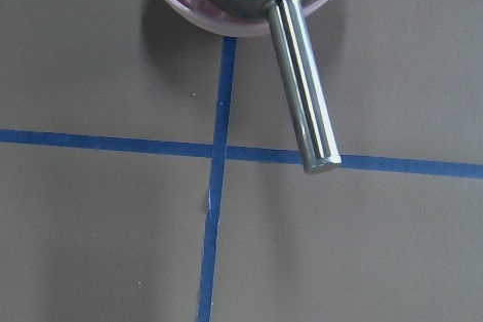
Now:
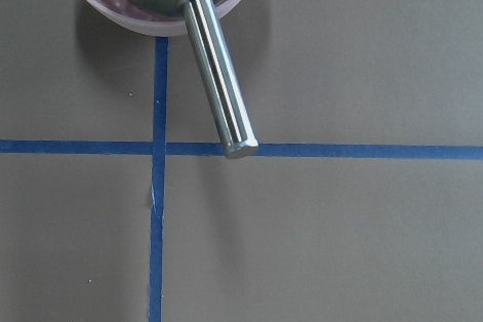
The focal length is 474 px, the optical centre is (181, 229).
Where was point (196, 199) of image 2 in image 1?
[254, 206]
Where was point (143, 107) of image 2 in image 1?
[205, 108]
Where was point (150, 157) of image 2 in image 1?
[209, 160]
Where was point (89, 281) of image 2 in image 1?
[138, 283]
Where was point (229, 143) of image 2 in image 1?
[310, 157]
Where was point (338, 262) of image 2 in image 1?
[399, 281]
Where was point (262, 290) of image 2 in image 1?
[315, 305]
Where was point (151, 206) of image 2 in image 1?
[206, 211]
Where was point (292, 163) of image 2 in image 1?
[358, 176]
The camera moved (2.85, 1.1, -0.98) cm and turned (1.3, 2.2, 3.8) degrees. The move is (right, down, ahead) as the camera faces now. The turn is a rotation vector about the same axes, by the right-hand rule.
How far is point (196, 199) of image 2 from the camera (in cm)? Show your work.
Same point in image 1: (254, 206)
Lens distortion: small
With the camera's turn undone = (254, 206) rotated by (-1.3, -2.2, -3.8) degrees = (234, 213)
Parallax in x = 234 - 196 = 38 px
Pixels from centre = 234 - 181 = 53 px
Depth = (focal length * move right - pixels from centre * move ahead) / parallax = (474 * 2.85 - 53 * (-0.98)) / 38 = (1350.9 - (-51.94)) / 38 = 1402.84 / 38 = 36.9 cm
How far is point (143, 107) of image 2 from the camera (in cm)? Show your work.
Same point in image 1: (205, 108)
Lens distortion: small
With the camera's turn undone = (205, 108) rotated by (-1.3, -2.2, -3.8) degrees = (179, 119)
Parallax in x = 179 - 143 = 36 px
Pixels from centre = 179 - 181 = -2 px
Depth = (focal length * move right - pixels from centre * move ahead) / parallax = (474 * 2.85 - (-2) * (-0.98)) / 36 = (1350.9 - 1.96) / 36 = 1348.94 / 36 = 37.5 cm
